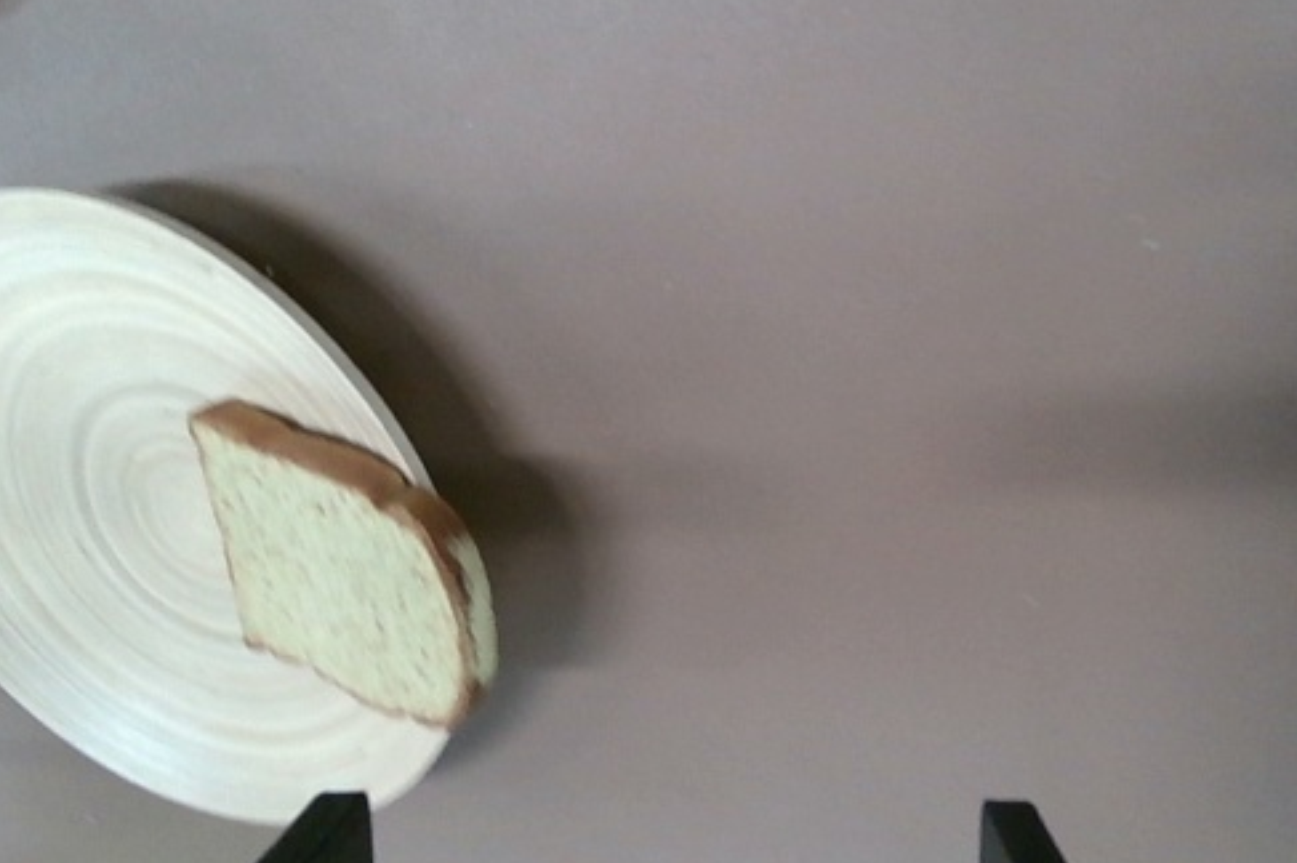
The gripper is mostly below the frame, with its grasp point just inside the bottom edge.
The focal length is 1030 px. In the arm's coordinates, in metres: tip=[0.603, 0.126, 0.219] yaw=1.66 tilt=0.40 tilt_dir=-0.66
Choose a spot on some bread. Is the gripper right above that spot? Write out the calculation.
Bread: pixel (358, 574)
Spot straight below the gripper: (884, 381)
Offset right in the picture ≈ -0.189 m
Offset up in the picture ≈ -0.077 m
Picture right, in the arm's axes = (cos(yaw), sin(yaw)) = (cos(1.66), sin(1.66)) = (-0.089, 0.996)
Picture up, in the arm's axes = (-sin(yaw), cos(yaw)) = (-0.996, -0.089)
Move = offset right · picture right + offset up · picture up = -0.189 · (-0.089, 0.996) + (-0.077) · (-0.996, -0.089) = (0.094, -0.181) m
New position = tip + move = (0.603, 0.126) + (0.094, -0.181) = (0.697, -0.055) m
Distance to move = √(0.094² + (-0.181)²) = 0.204 m
Lined up (within 0.02 m)? 0.204 ≥ 0.02, so no
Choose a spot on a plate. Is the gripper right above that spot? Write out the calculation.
Plate: pixel (67, 323)
Spot straight below the gripper: (884, 381)
Offset right in the picture ≈ -0.326 m
Offset up in the picture ≈ 0.005 m
Picture right, in the arm's axes = (cos(yaw), sin(yaw)) = (cos(1.66), sin(1.66)) = (-0.089, 0.996)
Picture up, in the arm's axes = (-sin(yaw), cos(yaw)) = (-0.996, -0.089)
Move = offset right · picture right + offset up · picture up = -0.326 · (-0.089, 0.996) + 0.005 · (-0.996, -0.089) = (0.024, -0.325) m
New position = tip + move = (0.603, 0.126) + (0.024, -0.325) = (0.627, -0.199) m
Distance to move = √(0.024² + (-0.325)²) = 0.326 m
Lined up (within 0.02 m)? 0.326 ≥ 0.02, so no
